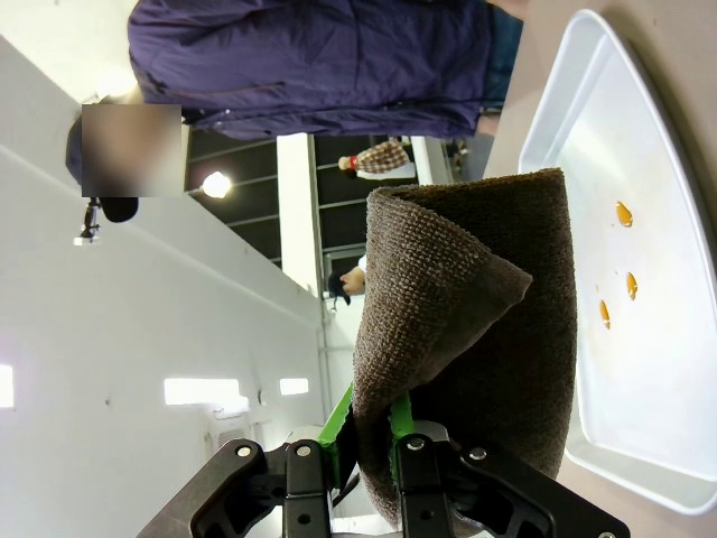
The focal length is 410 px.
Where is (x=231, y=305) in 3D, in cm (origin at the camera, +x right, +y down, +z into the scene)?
(-112.9, 25.0, 351.4)

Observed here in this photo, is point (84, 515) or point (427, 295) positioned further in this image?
point (84, 515)

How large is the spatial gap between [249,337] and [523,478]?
387.6cm

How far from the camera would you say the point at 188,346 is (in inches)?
107.49

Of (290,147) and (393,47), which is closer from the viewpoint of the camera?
(393,47)

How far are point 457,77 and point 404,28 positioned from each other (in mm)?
128

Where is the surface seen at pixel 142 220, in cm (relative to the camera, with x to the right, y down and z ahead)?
(-141.6, -37.4, 241.8)

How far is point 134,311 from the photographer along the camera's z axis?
7.248 ft

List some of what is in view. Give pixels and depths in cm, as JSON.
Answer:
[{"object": "folded brown cloth", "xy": [482, 337], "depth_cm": 12.4}]

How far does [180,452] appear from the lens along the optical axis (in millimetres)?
2347

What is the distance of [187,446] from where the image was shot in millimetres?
2428

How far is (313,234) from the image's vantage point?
236.15 inches

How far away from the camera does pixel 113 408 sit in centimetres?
185.4

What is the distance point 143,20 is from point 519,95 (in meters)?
0.607

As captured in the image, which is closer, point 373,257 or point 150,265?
point 373,257

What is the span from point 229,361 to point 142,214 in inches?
57.33

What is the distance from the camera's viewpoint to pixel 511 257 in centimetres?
11.8

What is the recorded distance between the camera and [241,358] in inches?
138.89
